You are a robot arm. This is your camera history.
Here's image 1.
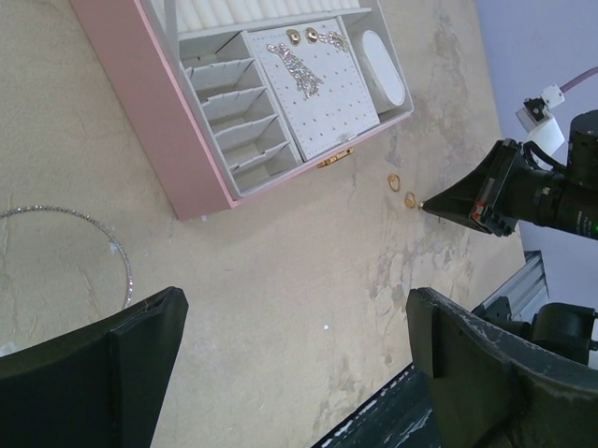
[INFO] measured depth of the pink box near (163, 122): 0.262 meters
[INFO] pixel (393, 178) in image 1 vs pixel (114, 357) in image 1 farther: pixel (393, 178) in image 1
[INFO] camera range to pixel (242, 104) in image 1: 0.277 meters
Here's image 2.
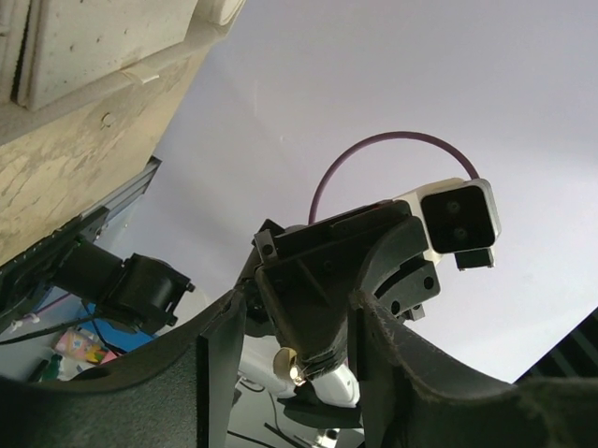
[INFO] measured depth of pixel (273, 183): 0.759 meters
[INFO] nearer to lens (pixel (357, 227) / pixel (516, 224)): pixel (357, 227)
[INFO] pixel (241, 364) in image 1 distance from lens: 0.334 meters
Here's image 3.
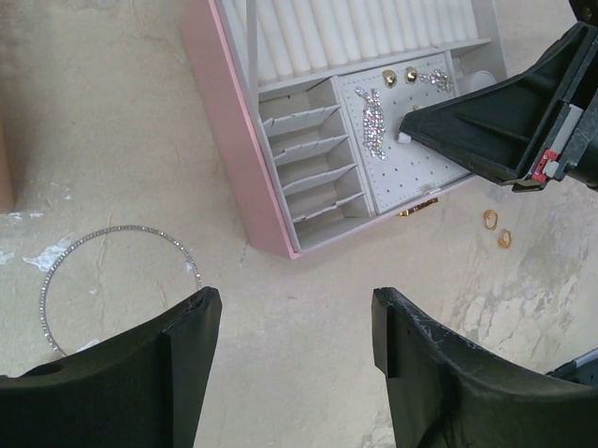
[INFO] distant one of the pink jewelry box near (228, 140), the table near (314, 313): the table
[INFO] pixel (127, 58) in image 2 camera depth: 0.135 meters
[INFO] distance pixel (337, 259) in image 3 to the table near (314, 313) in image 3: 0.052 meters
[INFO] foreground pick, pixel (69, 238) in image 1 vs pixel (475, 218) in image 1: pixel (69, 238) in image 1
